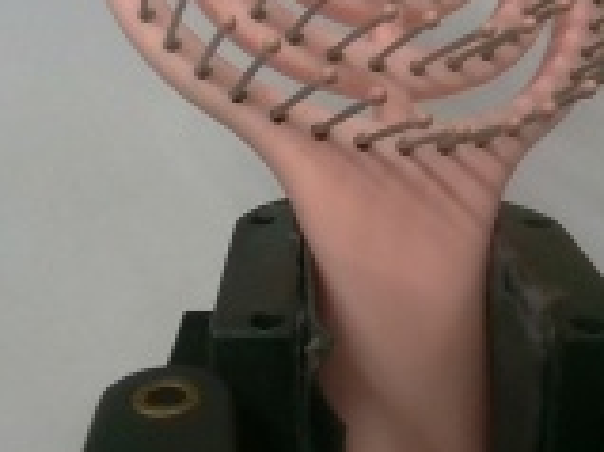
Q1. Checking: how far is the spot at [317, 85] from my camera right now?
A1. 7.5 cm

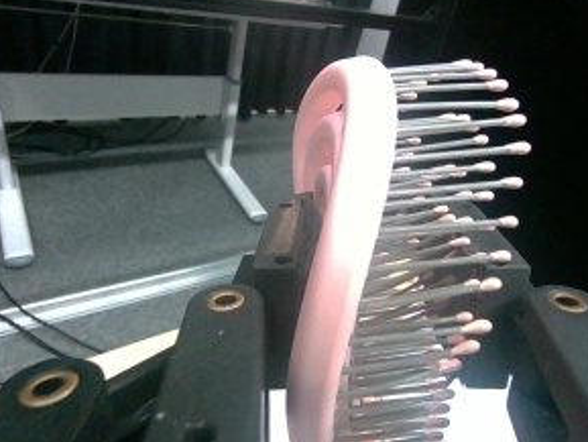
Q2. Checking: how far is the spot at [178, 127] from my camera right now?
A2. 209.0 cm

